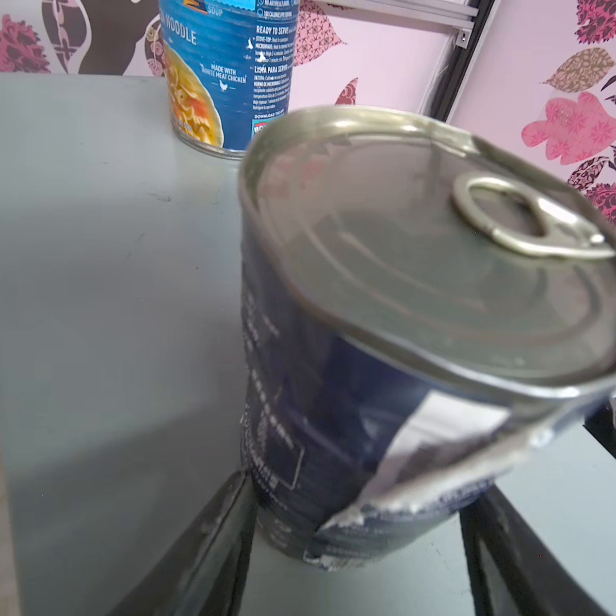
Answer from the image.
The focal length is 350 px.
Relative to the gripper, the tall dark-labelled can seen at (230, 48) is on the left.
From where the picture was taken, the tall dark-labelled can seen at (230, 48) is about 20.3 cm away.
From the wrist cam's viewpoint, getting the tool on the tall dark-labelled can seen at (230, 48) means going up.
